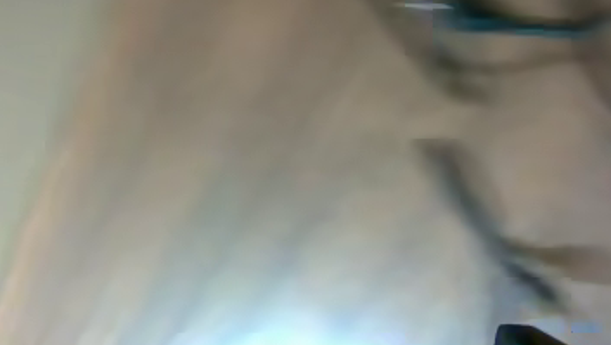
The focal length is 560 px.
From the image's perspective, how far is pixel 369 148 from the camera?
0.363 metres

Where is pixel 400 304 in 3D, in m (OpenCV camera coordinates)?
(0.056, 0.079, 0.355)

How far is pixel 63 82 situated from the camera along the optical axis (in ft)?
1.677

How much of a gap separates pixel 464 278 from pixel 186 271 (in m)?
0.221

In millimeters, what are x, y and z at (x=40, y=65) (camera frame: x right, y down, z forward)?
(-241, -98, 482)

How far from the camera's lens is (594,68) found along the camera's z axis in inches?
11.67

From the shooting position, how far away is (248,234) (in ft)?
1.366

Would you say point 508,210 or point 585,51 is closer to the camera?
point 585,51

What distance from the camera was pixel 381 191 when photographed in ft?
1.180

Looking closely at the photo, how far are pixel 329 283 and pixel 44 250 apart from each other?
34.1cm

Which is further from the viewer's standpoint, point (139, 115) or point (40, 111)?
point (40, 111)

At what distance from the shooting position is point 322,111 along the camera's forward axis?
38.0 cm

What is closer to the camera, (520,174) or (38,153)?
(520,174)

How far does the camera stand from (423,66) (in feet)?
1.125

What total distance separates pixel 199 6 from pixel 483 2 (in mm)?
219

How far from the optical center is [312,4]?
382 millimetres

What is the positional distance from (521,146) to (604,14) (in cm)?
7.5

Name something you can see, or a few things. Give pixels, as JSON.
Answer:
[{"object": "cables", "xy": [520, 25]}]
